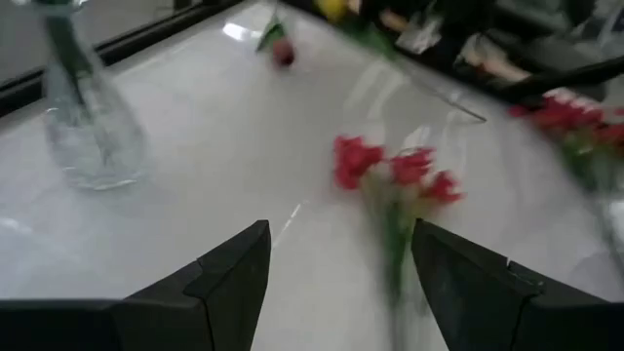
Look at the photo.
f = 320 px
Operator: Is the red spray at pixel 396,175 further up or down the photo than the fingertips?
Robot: Up.
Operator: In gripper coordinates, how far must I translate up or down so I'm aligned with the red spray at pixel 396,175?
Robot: 2.1 in down.
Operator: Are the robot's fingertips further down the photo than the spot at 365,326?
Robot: No.
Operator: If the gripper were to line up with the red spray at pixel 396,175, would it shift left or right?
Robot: Right.
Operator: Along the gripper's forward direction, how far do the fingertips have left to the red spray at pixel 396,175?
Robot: 8.6 in.
